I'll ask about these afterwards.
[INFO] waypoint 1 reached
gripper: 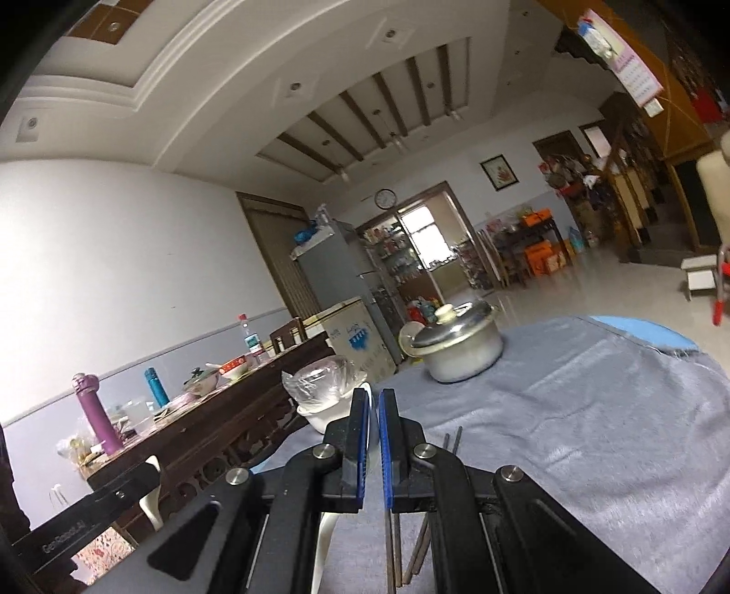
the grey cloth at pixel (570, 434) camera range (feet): 0.8
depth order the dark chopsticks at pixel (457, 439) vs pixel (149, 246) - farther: pixel (149, 246)
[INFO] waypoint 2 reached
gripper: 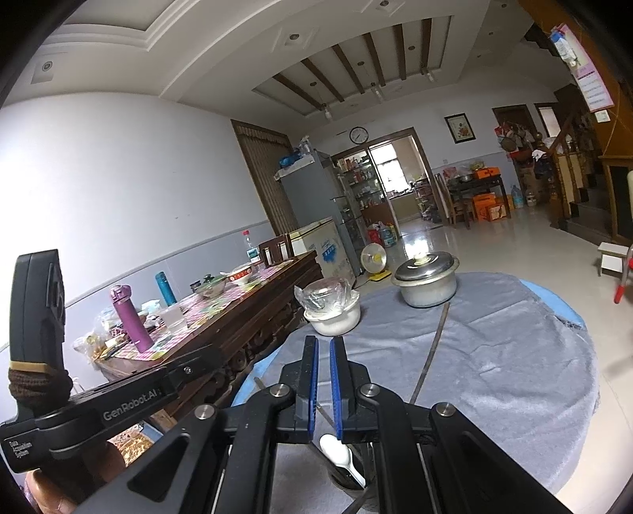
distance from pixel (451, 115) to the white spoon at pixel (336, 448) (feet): 17.2
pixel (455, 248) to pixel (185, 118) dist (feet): 11.5
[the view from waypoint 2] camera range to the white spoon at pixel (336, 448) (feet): 0.7
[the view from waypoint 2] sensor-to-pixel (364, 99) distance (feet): 11.4
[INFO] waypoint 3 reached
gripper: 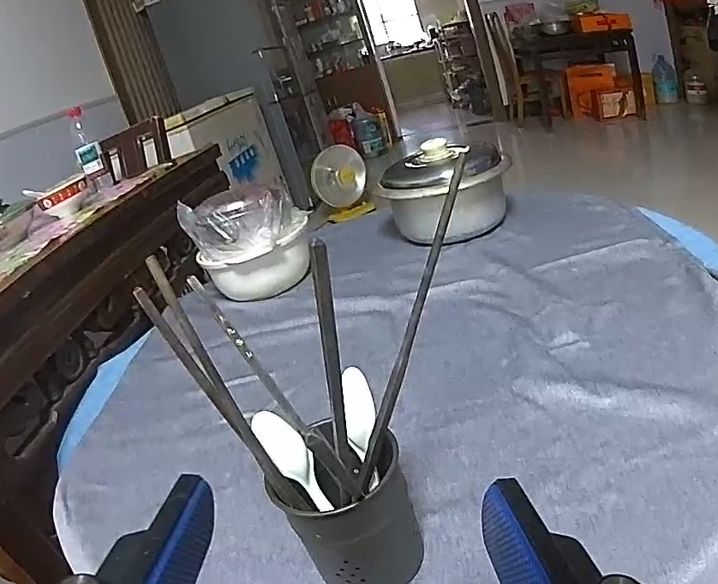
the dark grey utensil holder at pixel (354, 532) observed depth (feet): 0.9
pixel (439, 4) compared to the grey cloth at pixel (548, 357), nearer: grey cloth at pixel (548, 357)
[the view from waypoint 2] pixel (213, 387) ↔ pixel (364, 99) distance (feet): 15.5
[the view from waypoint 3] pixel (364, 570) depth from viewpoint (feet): 0.9
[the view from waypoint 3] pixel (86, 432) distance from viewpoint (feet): 1.9
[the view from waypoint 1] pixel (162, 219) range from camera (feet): 5.3
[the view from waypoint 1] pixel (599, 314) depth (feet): 5.1
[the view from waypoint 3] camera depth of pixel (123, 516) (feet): 1.4
